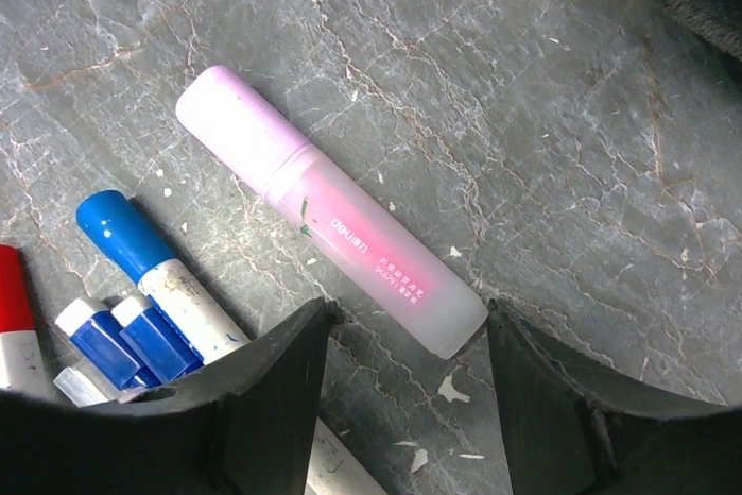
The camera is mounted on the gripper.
In the direction the gripper is pointing, how far off is the pink highlighter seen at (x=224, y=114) (cm)? No need to be exact.
4
Can you confirm the pink highlighter lies to the right of the end effector?
No.
Measure the gap from the fingertips to the red cap seen at (x=5, y=316). Give it in cm. No need to be exact.
13
How far off is the blue cap seen at (x=111, y=222) from the hand's fingertips (cm)? No need to be exact.
10
